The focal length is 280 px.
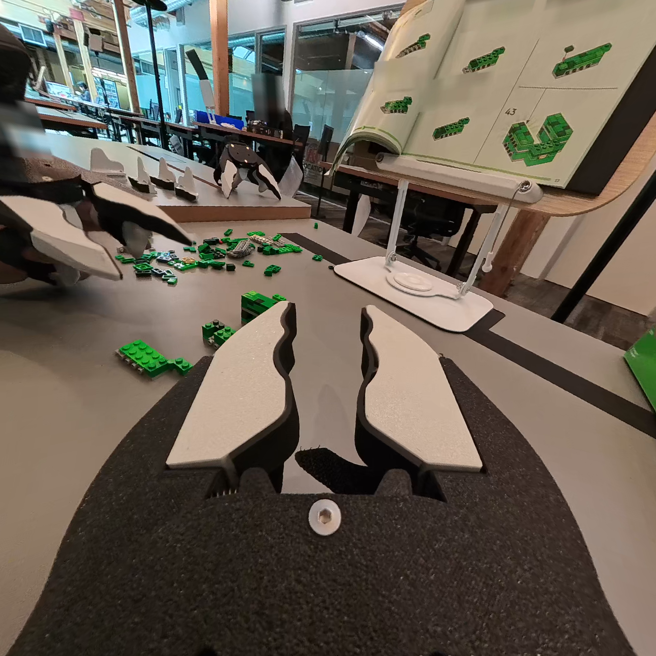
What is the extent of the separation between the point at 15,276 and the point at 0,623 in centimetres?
26.4

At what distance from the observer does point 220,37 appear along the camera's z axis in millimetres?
3857

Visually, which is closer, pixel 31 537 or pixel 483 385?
pixel 31 537

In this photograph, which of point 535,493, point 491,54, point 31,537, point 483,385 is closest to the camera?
point 535,493

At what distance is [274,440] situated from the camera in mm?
68

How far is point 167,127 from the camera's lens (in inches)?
154.13

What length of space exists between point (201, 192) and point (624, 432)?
0.807 meters

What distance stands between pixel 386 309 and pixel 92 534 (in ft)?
1.149

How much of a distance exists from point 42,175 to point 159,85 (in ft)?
15.491

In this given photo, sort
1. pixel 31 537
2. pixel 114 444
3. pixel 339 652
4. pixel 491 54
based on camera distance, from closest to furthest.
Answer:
pixel 339 652
pixel 31 537
pixel 114 444
pixel 491 54

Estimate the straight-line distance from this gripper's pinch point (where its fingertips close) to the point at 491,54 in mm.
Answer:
386

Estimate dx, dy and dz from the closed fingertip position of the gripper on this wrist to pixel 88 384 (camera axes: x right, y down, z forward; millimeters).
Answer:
(-170, 50, 52)

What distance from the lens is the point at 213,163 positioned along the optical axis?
362.7cm

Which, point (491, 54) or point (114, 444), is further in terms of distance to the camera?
point (491, 54)

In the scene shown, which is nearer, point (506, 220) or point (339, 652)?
point (339, 652)

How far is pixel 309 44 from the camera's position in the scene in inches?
176.84

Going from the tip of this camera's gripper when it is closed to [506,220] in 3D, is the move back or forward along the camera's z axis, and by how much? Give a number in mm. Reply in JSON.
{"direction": "forward", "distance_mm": 2984}

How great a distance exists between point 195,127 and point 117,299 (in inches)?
166.88

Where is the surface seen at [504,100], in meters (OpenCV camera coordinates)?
(0.194, -0.249, 0.302)

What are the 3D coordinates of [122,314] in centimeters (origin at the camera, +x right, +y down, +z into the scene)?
(-19.9, -1.3, 26.7)

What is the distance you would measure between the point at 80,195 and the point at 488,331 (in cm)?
46.8

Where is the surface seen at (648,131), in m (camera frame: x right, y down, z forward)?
(0.280, -0.172, 0.241)

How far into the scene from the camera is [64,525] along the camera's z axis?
0.129m

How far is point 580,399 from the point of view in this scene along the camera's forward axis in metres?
0.275

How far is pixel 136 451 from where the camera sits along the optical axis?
6.4 cm

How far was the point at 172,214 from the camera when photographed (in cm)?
51.4

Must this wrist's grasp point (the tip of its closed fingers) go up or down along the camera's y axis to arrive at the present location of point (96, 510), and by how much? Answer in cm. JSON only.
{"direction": "down", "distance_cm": 4.5}
